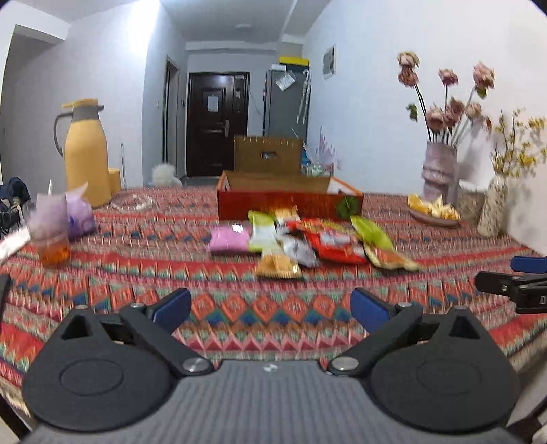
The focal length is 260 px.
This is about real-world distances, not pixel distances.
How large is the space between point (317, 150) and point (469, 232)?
2.349 metres

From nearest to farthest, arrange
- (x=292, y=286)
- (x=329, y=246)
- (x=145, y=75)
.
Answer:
(x=292, y=286) < (x=329, y=246) < (x=145, y=75)

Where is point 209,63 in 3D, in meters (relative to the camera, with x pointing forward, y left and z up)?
(4.087, 1.204, 3.165)

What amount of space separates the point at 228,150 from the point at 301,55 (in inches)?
91.68

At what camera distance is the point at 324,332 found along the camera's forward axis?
9.76 inches

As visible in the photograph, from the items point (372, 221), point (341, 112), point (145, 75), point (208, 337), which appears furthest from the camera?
point (145, 75)

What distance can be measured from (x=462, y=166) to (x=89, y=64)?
3.655m

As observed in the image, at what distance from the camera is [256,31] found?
3322mm

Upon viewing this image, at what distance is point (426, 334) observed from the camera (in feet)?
0.256

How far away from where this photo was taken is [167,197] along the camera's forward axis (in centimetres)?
69.4

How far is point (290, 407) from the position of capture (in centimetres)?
4.4

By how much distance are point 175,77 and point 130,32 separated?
1.590m

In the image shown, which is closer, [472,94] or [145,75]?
[472,94]

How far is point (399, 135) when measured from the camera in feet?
3.959

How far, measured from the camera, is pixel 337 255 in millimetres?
374

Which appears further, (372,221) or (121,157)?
(121,157)

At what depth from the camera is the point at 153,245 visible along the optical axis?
413 millimetres

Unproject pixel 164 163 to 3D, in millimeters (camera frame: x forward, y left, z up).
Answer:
(3603, 1648, 984)

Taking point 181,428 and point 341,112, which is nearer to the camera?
point 181,428

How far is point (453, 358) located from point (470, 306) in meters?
0.333

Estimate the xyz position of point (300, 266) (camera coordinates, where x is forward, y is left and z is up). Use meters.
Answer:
(0.377, -0.043, -0.058)

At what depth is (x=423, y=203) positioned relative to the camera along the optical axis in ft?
2.184

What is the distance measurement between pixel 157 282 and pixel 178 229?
193 millimetres
